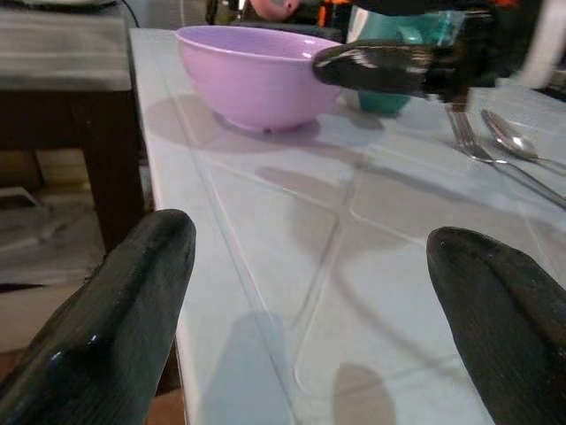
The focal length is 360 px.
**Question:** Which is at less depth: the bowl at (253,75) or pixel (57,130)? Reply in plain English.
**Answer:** Closer: the bowl at (253,75)

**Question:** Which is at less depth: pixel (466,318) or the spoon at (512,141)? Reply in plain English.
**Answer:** Closer: pixel (466,318)

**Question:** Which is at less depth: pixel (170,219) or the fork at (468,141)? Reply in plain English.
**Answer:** Closer: pixel (170,219)

